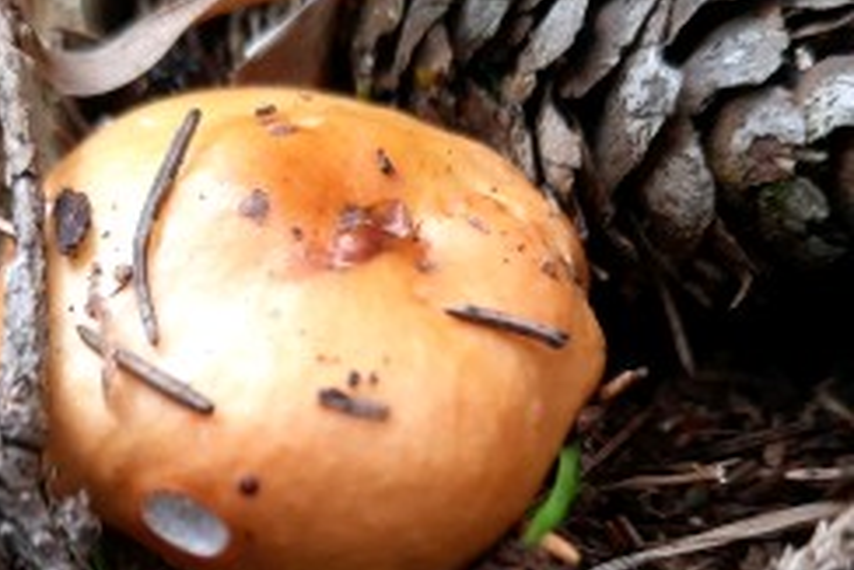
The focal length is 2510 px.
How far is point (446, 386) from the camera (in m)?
0.20
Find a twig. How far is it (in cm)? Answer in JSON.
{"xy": [152, 215], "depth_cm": 20.7}
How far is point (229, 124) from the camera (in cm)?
21.5
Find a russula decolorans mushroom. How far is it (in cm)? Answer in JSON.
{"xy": [306, 340], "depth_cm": 20.1}
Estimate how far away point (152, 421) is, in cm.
20.1
